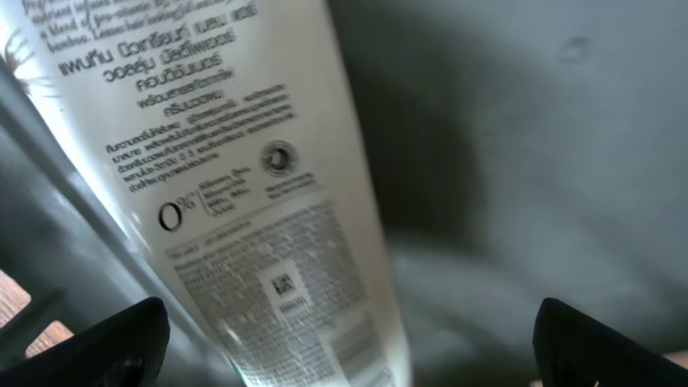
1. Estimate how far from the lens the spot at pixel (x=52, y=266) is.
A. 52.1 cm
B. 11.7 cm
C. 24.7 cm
B
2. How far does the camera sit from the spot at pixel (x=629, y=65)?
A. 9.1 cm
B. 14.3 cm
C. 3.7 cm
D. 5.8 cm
A
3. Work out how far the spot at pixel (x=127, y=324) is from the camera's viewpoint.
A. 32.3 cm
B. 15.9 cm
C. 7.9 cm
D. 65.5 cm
C
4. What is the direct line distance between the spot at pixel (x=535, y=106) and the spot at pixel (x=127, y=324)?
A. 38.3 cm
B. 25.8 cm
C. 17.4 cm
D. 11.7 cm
D
